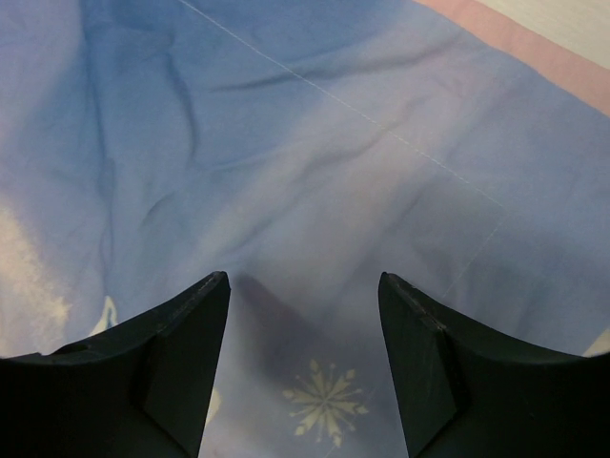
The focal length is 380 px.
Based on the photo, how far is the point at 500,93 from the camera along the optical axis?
0.14 metres

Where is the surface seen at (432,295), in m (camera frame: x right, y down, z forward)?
(0.052, 0.027, 0.148)

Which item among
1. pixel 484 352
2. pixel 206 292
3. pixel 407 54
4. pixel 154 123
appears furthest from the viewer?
pixel 154 123

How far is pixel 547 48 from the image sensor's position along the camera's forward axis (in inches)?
5.56

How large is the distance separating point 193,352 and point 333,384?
0.237 ft

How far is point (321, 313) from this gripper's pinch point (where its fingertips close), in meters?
0.02

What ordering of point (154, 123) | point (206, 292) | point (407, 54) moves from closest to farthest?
point (206, 292), point (407, 54), point (154, 123)

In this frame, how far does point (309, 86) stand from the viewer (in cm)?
16.0

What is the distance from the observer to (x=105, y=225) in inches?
7.10

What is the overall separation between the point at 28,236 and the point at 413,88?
0.20m

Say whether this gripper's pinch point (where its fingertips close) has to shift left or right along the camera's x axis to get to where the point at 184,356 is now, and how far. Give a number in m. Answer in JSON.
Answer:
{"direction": "left", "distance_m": 0.031}

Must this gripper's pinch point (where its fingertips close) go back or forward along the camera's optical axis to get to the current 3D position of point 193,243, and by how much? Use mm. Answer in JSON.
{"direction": "forward", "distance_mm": 21}

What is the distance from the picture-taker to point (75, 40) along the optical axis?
7.35 inches

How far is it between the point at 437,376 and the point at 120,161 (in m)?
0.16

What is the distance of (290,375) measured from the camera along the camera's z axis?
0.16m

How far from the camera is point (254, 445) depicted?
0.536 feet

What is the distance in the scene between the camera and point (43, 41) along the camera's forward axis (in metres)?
0.19

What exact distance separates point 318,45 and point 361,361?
0.439ft

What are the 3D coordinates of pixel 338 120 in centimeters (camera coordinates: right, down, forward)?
(1.6, -4.5, 15.7)

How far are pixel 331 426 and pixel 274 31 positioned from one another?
171mm

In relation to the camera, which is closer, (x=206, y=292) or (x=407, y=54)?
(x=206, y=292)

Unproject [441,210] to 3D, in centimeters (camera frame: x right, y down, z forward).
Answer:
(5.5, -0.7, 14.8)

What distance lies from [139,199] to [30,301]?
8.2cm

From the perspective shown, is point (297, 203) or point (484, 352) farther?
point (297, 203)

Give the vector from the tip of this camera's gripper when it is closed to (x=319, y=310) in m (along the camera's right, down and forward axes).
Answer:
(0.008, 0.014, 0.008)

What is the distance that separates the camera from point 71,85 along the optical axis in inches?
7.36
